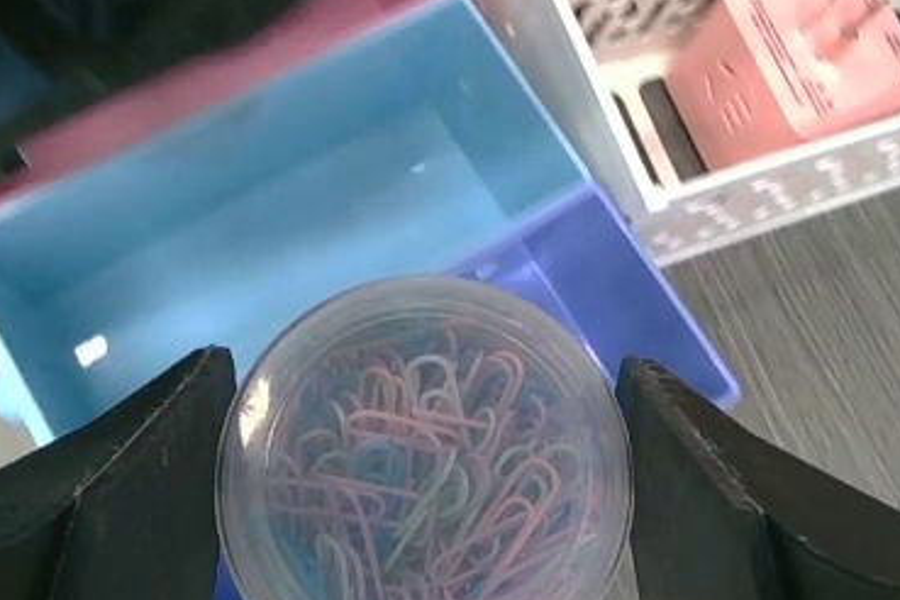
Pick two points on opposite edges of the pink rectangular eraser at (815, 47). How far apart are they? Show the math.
Physical span ≈ 8.2 cm
Opposite edges: (671, 96), (897, 20)
Apparent span = √((897 − 671)² + (96 − 20)²) = 238 px
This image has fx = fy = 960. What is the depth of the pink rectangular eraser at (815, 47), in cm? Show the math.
Depth = focal length × physical span / apparent span = 960 × 8.2 / 238 = 33.1 cm
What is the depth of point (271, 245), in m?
0.33
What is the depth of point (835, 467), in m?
0.34
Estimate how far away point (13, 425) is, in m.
0.31
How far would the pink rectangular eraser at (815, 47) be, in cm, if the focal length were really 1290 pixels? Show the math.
Depth = focal length × physical span / apparent span = 1290 × 8.2 / 238 = 44.4 cm
